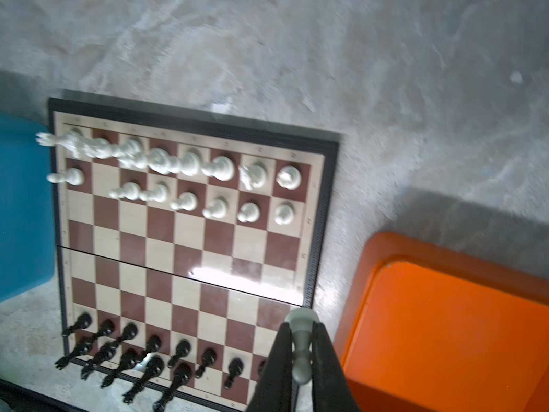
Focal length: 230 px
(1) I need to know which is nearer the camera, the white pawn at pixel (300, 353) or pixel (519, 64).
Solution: The white pawn at pixel (300, 353).
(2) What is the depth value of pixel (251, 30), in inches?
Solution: Approximately 8.0in.
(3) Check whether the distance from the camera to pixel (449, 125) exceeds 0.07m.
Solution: Yes.
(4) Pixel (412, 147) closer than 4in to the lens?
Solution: No.
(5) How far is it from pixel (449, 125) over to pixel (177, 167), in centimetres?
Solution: Approximately 23.6cm.
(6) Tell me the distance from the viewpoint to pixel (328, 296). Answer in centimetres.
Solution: Approximately 22.9cm.
